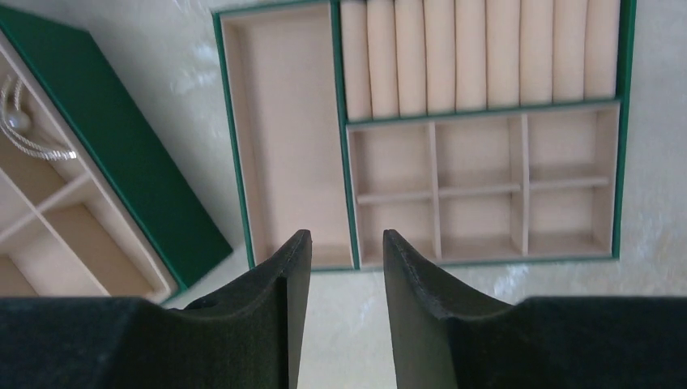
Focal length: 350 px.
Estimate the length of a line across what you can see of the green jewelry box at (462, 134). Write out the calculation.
True span ≈ 21.7 cm
Opposite edges: (231, 134), (625, 134)
Apparent span = 625 - 231 = 394 px
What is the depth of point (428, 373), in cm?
6.4
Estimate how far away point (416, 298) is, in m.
0.077
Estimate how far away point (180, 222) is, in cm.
20.9
